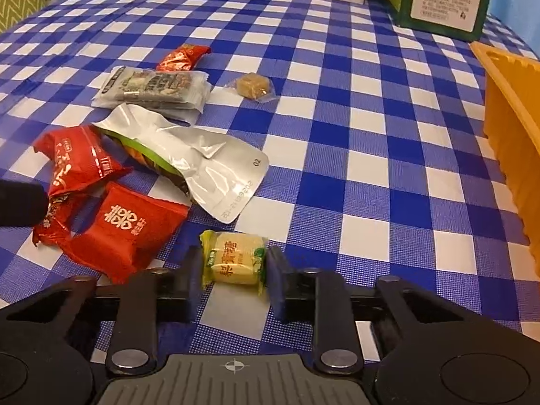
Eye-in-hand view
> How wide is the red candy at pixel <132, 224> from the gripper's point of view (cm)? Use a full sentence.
Edge to edge, the red candy at pixel <132, 224> spans 3.5 cm.
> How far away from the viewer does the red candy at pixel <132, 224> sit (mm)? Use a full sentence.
From the lens, the red candy at pixel <132, 224> is about 162 mm away.
